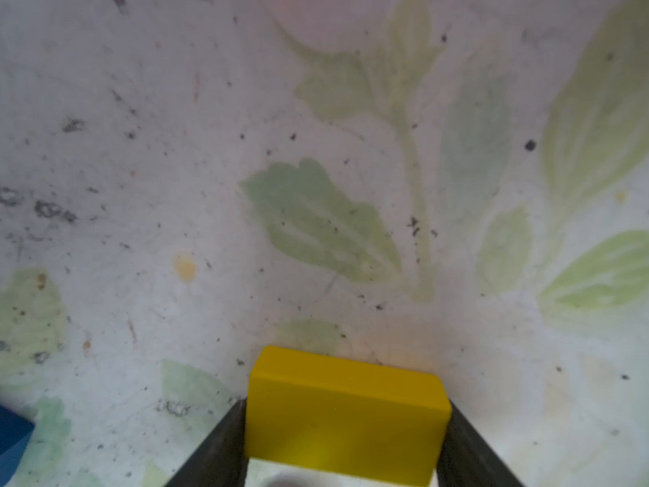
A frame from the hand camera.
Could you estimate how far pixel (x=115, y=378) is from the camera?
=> 0.103 m from the camera.
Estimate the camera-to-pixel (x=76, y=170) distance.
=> 0.090 m.
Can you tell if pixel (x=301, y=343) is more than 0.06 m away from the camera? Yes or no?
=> Yes.
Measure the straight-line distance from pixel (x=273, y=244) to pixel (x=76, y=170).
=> 0.063 m or so.
